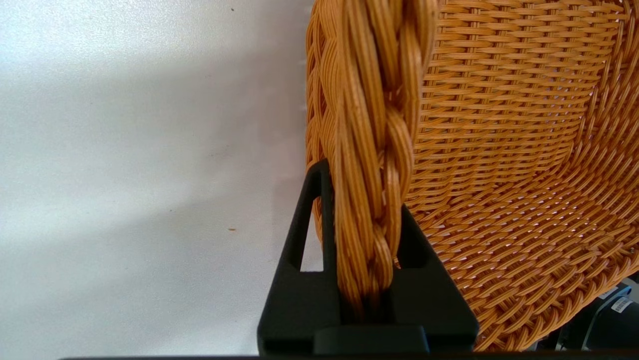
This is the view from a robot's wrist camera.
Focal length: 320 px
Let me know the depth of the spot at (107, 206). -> Approximately 12.2cm.
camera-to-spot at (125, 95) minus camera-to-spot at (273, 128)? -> Around -3.2cm, I think.
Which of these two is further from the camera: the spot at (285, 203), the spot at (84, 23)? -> The spot at (285, 203) lies farther out.
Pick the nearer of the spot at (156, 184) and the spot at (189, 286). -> Should be the spot at (156, 184).
